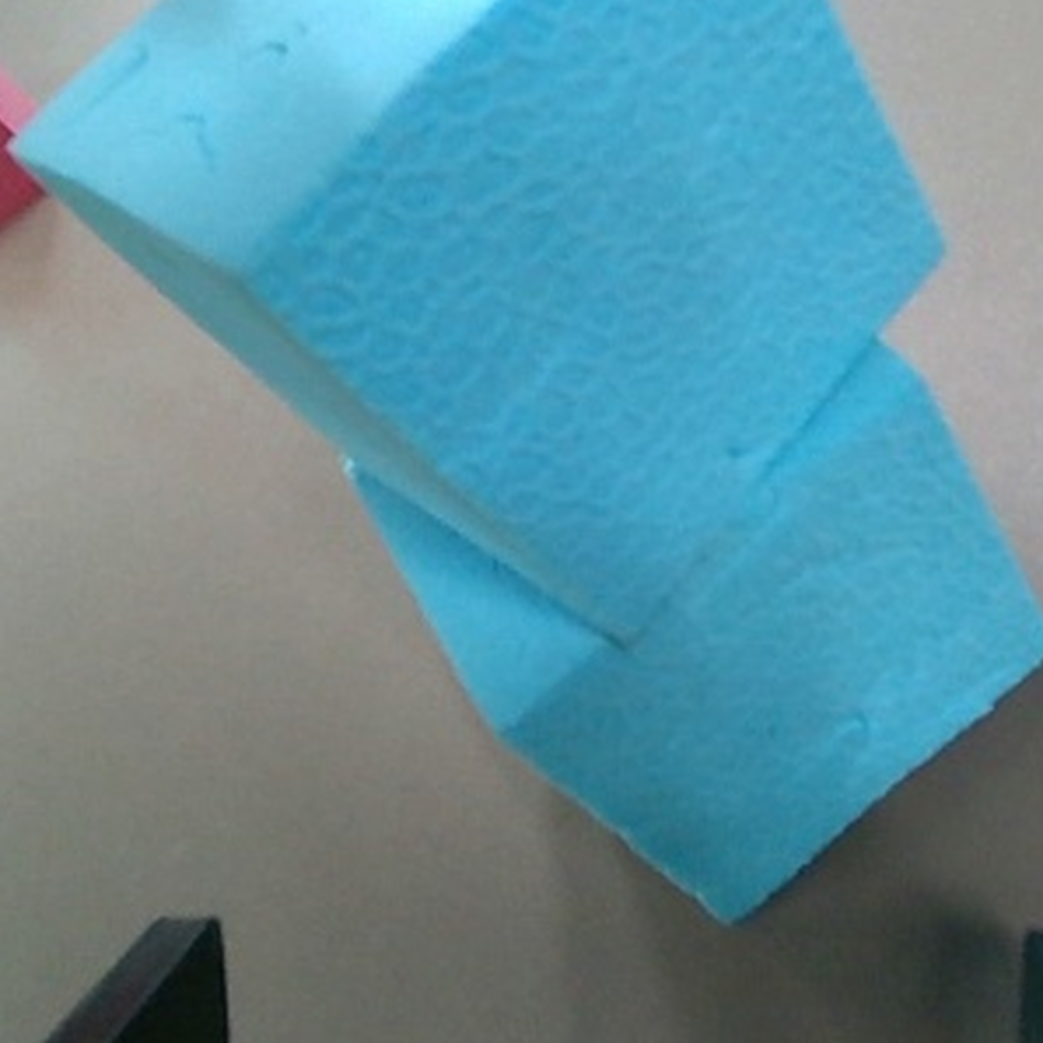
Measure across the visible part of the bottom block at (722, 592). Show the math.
Real span ~ 6.1 cm
Edges: (487, 723), (962, 460)
Span in the image = sqrt((962 - 487)**2 + (723 - 460)**2) = 543 px
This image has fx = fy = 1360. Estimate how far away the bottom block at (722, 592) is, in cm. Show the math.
Depth = focal length * real span / span in the image = 1360 * 6.1 / 543 = 15.3 cm
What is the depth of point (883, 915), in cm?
17.6
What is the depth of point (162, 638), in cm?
27.7
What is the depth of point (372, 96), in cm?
10.4
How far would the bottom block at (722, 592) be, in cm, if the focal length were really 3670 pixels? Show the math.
Depth = focal length * real span / span in the image = 3670 * 6.1 / 543 = 41.2 cm
